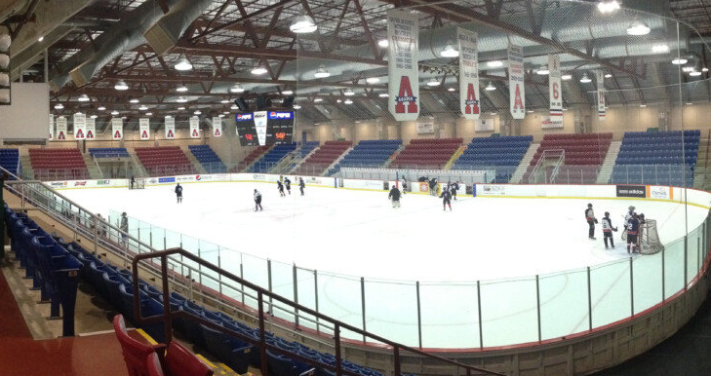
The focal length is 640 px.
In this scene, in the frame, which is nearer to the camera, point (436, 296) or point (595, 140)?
point (436, 296)

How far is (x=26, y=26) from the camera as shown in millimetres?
12628

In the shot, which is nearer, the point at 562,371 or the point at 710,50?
the point at 562,371

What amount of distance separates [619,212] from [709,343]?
7587 millimetres

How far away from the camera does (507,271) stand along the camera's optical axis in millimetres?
15852

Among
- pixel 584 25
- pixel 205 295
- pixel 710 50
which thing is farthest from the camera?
pixel 710 50

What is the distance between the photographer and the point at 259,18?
25543mm

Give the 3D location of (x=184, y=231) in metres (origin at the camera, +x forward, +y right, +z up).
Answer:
(23.82, -6.47, -1.65)

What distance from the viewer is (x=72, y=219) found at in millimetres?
13481

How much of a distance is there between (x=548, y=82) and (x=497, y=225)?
5551 mm

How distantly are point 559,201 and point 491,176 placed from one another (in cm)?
443

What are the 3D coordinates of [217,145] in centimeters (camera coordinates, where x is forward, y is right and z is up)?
(6747, -1467, 450)

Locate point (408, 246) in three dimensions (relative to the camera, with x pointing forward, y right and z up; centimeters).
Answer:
(1925, 158, -179)

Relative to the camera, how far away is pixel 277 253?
60.6ft

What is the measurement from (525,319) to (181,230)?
16067mm

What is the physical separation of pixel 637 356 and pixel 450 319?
3832 millimetres

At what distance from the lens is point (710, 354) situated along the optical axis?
11.9 m

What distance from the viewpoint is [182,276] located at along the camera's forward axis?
38.0ft

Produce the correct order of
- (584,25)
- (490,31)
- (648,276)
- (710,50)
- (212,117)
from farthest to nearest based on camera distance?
(212,117), (710,50), (490,31), (584,25), (648,276)

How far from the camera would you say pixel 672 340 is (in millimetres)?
12773

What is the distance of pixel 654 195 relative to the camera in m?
19.3

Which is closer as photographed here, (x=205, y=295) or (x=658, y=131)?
(x=205, y=295)

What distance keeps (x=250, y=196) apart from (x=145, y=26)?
77.5 feet
